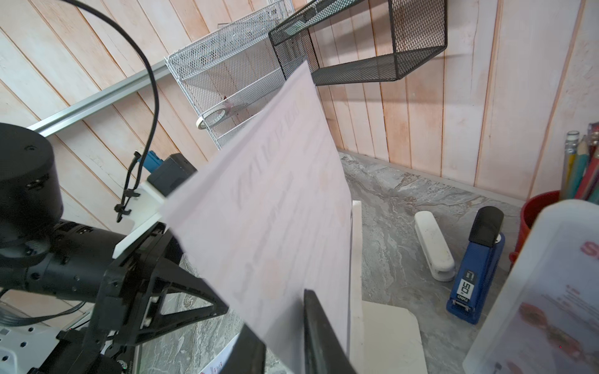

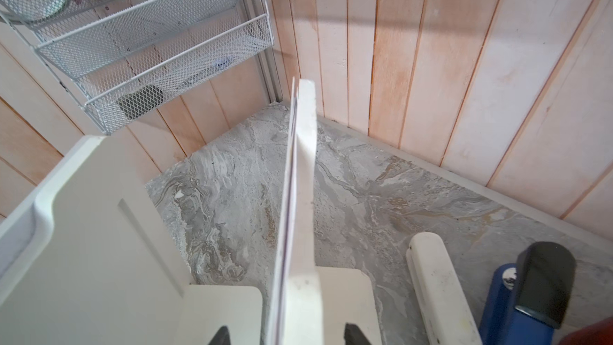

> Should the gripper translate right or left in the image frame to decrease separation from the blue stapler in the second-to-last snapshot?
right
